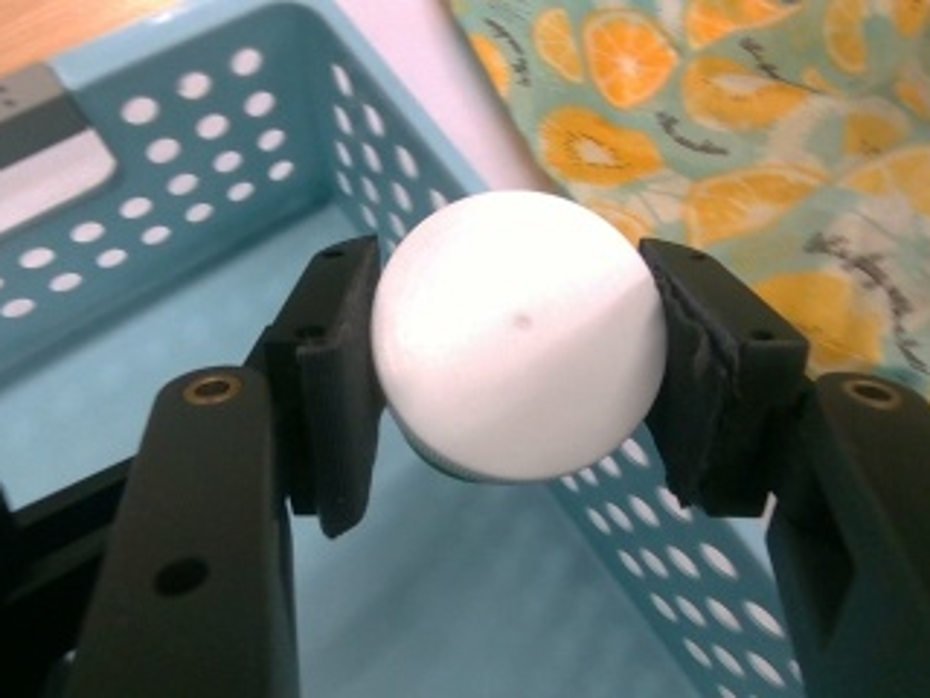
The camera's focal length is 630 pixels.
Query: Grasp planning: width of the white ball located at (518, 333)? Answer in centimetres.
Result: 3.9 cm
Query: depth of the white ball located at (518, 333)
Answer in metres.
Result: 0.076 m
